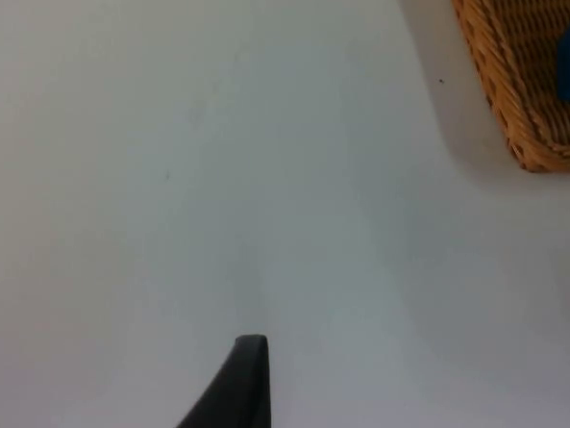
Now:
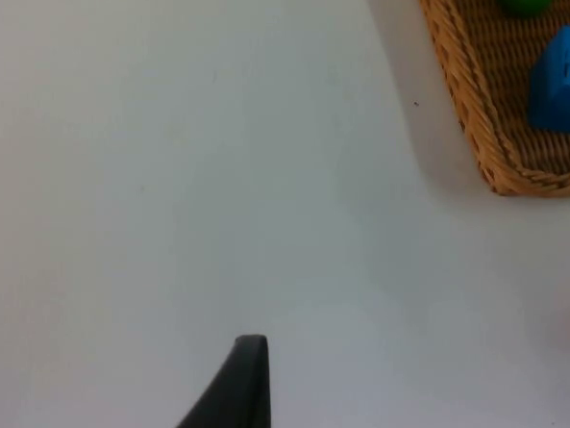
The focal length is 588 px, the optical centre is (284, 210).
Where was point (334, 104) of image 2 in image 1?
[357, 84]
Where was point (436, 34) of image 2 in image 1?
[461, 8]
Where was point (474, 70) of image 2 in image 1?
[501, 44]
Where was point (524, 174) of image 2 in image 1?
[555, 149]
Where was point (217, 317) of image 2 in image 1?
[247, 302]
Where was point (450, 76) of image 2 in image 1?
[476, 51]
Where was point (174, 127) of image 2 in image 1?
[198, 114]
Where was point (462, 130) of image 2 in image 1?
[490, 106]
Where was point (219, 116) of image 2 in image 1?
[242, 101]
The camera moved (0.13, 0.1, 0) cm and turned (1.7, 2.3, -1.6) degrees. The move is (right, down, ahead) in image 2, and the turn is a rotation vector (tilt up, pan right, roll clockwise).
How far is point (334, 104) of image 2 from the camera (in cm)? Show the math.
In image 1: (357, 84)
Lens distortion: small
Corrected for the turn = (357, 84) rotated by (-1.7, -2.3, 1.6) degrees = (336, 104)
Disparity in x = 336 − 334 = 2 px, too small to triangulate
Depth ≈ 44.2 cm
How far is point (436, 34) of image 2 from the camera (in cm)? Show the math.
In image 1: (461, 8)
Lens distortion: small
Corrected for the turn = (461, 8) rotated by (-1.7, -2.3, 1.6) degrees = (439, 34)
Disparity in x = 439 − 436 = 3 px, too small to triangulate
Depth ≈ 44.1 cm
